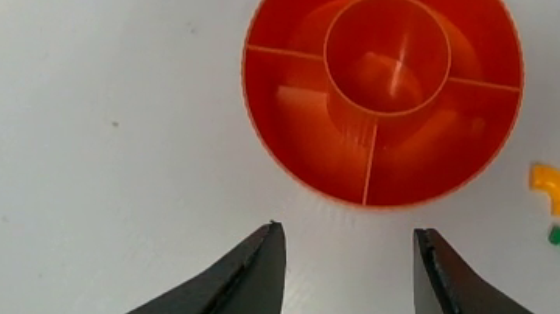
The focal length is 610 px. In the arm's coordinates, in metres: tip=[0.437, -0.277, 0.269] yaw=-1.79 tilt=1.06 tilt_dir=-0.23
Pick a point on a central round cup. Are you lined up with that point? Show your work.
Central round cup: pixel (389, 56)
Spot straight below the gripper: (354, 260)
Error right in the image: about 0.020 m
Error up in the image: about 0.125 m
Image right, in the arm's axes = (cos(yaw), sin(yaw)) = (cos(-1.79), sin(-1.79)) = (-0.217, -0.976)
Image up, in the arm's axes = (-sin(yaw), cos(yaw)) = (0.976, -0.217)
Move = error right * image right + error up * image up = 0.020 * (-0.217, -0.976) + 0.125 * (0.976, -0.217) = (0.118, -0.047) m
Target = tip + move = (0.437, -0.277) + (0.118, -0.047) = (0.555, -0.324) m
Distance to move = sqrt(0.118^2 + (-0.047)^2) = 0.127 m
Lined up (within 0.02 m)? 0.127 >= 0.02, so no
